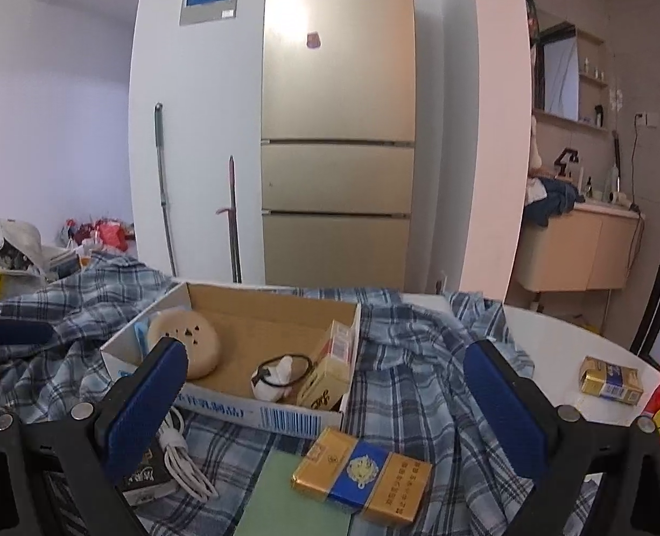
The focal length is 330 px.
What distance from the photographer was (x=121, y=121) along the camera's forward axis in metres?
2.785

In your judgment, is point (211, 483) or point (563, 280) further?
point (563, 280)

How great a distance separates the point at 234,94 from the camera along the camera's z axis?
144.0cm

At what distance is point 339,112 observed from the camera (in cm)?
100.1

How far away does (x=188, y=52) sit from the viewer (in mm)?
1350

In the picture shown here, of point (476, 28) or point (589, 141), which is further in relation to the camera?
point (589, 141)

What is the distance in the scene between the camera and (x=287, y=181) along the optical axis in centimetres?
109.4

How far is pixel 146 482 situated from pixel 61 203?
316.9 cm

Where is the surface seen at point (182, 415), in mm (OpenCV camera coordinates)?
(-132, 137, 259)

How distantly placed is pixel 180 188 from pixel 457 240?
1.416m

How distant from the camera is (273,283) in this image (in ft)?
4.040

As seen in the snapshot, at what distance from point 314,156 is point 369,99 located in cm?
26.8

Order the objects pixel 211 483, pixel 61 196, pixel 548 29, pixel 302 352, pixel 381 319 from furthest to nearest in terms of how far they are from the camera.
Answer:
pixel 61 196 → pixel 548 29 → pixel 381 319 → pixel 302 352 → pixel 211 483

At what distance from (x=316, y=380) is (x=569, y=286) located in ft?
5.038

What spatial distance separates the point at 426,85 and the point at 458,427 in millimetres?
1610

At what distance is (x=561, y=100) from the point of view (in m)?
1.388

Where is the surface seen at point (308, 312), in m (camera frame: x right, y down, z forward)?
(-0.027, 0.056, 0.414)

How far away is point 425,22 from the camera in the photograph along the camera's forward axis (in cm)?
128.8

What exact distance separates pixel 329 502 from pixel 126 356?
25.7cm

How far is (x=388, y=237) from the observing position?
1.144 meters

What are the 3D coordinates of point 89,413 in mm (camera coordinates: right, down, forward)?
(-61, 39, 62)

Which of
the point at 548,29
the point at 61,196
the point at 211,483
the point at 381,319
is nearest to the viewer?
the point at 211,483

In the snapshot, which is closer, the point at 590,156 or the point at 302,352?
the point at 302,352
